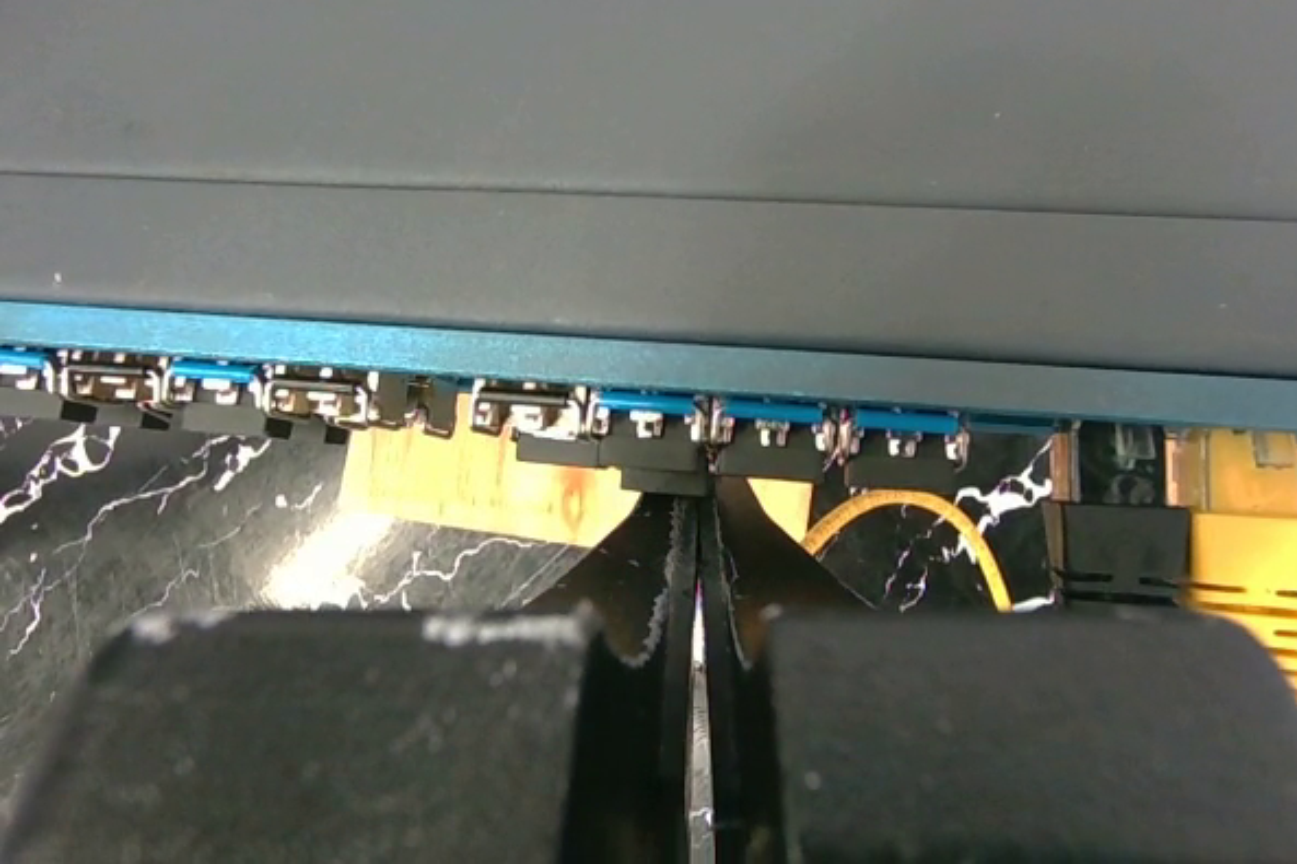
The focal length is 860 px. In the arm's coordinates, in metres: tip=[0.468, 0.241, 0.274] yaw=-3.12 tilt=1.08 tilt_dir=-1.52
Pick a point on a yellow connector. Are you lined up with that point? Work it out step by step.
Yellow connector: at (1241, 482)
Where the gripper would land if lowered straight down: (698, 459)
Gap right in the picture ≈ 0.064 m
Gap up in the picture ≈ -0.007 m
Picture right, in the arm's axes = (cos(yaw), sin(yaw)) = (cos(-3.12), sin(-3.12)) = (-1.000, -0.022)
Picture up, in the arm's axes = (-sin(yaw), cos(yaw)) = (0.022, -1.000)
Move = gap right * picture right + gap up * picture up = 0.064 * (-1.000, -0.022) + (-0.007) * (0.022, -1.000) = (-0.064, 0.006) m
Goal = tip + move = (0.468, 0.241) + (-0.064, 0.006) = (0.404, 0.247) m
Distance to move = sqrt((-0.064)^2 + 0.006^2) = 0.064 m
Lined up (within 0.02 m)? 0.064 >= 0.02, so no
